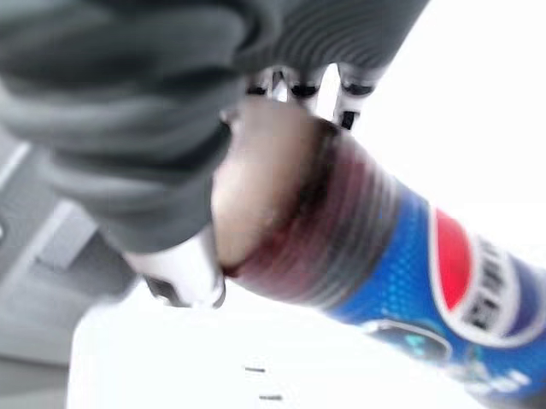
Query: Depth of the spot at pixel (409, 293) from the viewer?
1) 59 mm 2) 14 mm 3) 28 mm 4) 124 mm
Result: 4
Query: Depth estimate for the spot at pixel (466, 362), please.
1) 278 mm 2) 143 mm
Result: 2
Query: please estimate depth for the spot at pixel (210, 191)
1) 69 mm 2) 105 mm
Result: 1
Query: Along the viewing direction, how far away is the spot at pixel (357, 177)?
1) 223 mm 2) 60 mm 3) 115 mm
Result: 3
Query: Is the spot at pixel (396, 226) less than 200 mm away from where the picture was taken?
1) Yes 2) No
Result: 1
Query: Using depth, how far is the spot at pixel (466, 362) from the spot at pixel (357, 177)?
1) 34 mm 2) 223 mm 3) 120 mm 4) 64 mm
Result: 3
